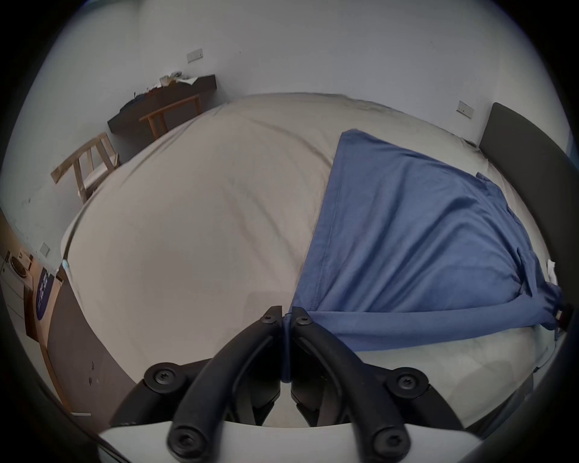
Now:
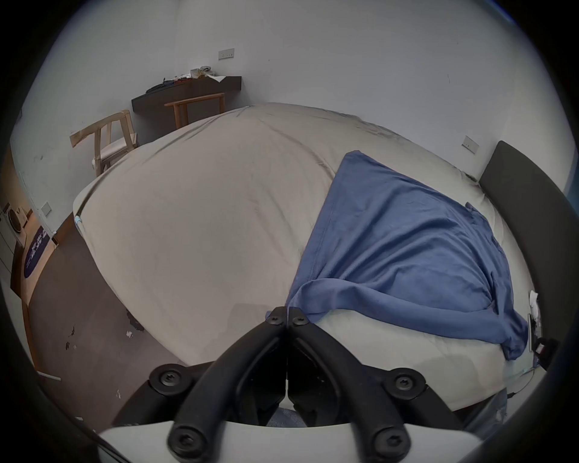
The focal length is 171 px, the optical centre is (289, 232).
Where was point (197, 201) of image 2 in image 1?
[172, 223]
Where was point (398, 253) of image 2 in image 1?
[427, 251]
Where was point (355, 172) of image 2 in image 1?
[357, 153]
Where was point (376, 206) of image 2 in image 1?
[390, 192]
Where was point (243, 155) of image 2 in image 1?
[221, 155]
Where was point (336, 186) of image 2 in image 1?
[337, 172]
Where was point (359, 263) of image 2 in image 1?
[385, 277]
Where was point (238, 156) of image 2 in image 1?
[215, 158]
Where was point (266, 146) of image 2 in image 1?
[247, 141]
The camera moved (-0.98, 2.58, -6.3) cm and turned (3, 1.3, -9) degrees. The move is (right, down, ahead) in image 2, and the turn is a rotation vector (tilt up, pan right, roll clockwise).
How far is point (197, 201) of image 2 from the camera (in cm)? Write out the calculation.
Match in image 1: (172, 223)
Lens distortion: too large to triangulate
Estimated depth ≈ 27.0 cm
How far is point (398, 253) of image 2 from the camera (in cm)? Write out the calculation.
Match in image 1: (427, 251)
Lens distortion: too large to triangulate
Estimated depth ≈ 23.2 cm
